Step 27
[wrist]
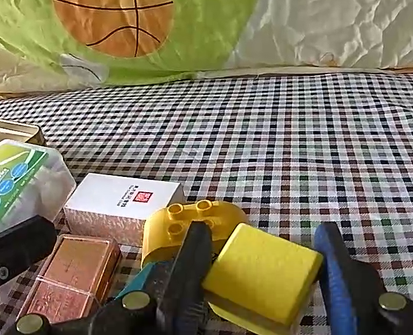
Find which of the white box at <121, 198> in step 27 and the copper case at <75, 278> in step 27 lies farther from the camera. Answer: The white box
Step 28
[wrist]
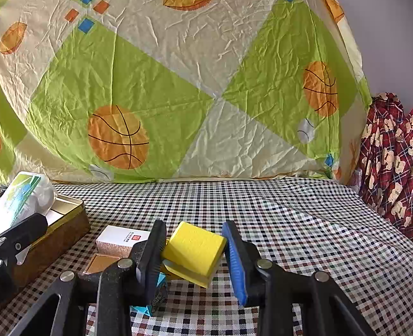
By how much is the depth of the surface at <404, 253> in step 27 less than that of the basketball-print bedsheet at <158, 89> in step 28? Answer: 8.5 inches
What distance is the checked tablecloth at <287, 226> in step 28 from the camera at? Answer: Approximately 11.9 inches
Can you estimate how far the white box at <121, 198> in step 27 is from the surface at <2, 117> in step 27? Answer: Approximately 13.4 inches
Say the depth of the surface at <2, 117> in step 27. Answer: Approximately 18.1 inches
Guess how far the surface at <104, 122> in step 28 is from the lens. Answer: Approximately 16.0 inches
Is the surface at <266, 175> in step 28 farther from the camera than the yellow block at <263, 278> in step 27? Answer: Yes
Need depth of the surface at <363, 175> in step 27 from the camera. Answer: Approximately 10.2 inches
